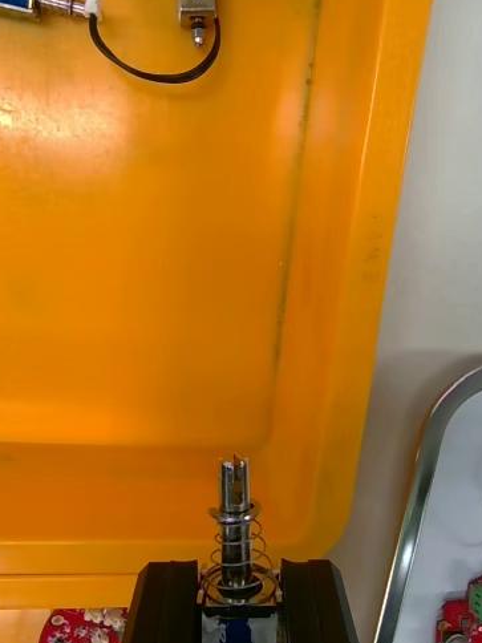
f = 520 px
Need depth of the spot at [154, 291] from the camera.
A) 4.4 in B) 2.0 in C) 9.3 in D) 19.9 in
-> C)
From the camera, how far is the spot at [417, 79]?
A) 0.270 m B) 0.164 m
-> B)
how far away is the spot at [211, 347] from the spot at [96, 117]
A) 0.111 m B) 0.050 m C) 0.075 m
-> A)
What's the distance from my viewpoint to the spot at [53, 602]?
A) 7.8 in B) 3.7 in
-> A)
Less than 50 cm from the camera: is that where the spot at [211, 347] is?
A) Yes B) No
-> A)
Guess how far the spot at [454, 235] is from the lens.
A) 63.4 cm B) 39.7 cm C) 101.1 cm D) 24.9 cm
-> D)
